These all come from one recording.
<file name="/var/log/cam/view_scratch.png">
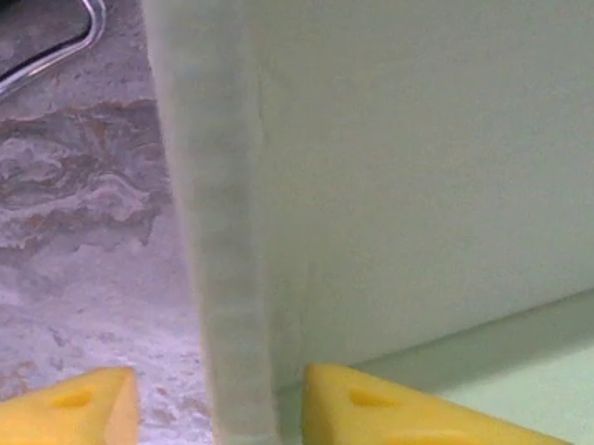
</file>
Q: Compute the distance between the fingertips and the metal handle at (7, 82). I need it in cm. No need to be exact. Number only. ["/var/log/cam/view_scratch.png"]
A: 24
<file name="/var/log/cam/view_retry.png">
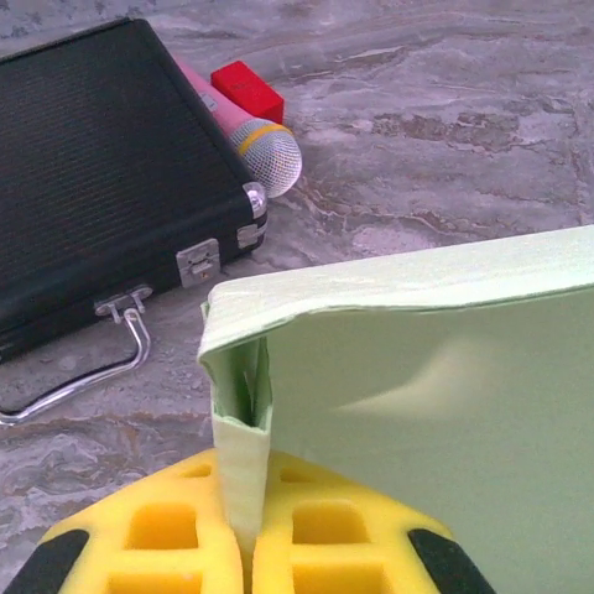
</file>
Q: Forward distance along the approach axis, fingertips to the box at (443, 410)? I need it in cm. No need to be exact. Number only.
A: 3
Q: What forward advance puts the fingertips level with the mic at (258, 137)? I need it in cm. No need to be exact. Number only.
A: 27
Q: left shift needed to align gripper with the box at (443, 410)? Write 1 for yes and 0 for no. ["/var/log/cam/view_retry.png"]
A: 0
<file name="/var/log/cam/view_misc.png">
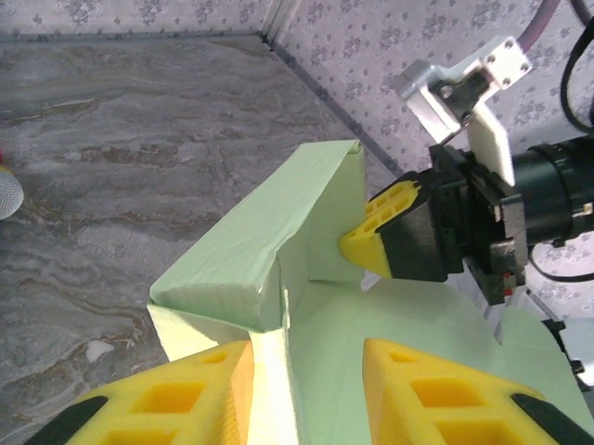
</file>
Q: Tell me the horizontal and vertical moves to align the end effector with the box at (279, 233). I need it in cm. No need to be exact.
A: left by 1, then up by 2
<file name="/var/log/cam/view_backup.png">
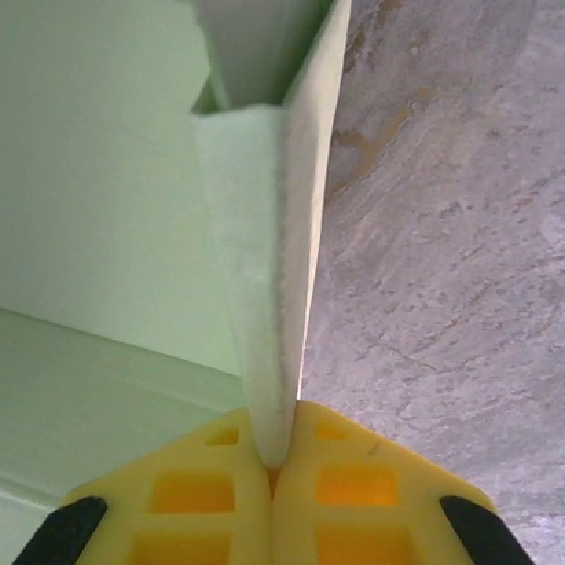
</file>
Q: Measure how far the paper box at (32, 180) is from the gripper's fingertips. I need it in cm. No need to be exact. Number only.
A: 9
